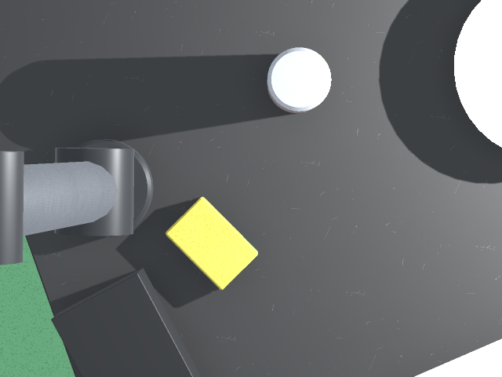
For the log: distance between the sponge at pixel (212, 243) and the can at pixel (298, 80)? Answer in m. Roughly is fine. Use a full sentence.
As the crow flies, the sponge at pixel (212, 243) to the can at pixel (298, 80) is 0.2 m.
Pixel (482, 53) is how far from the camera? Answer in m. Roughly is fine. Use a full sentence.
Pixel (482, 53) sits 1.7 m from the camera.
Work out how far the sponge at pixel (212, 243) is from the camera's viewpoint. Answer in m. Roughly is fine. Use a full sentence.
From where the picture was taken, the sponge at pixel (212, 243) is about 1.7 m away.
